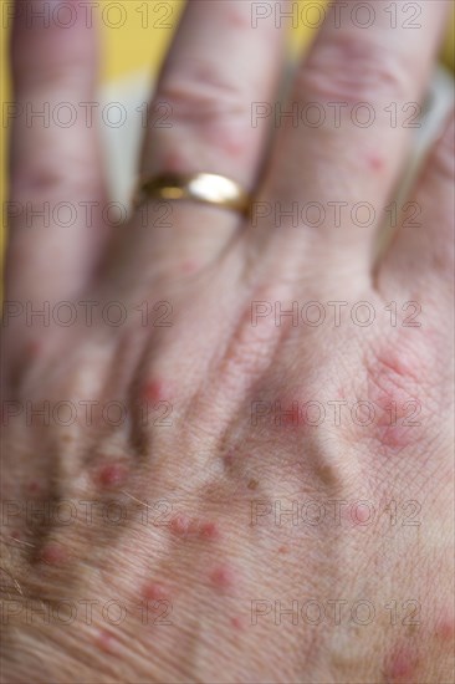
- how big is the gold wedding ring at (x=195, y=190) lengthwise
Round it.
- 0.02 meters
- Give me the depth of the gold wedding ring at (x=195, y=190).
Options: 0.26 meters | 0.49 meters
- 0.26 meters
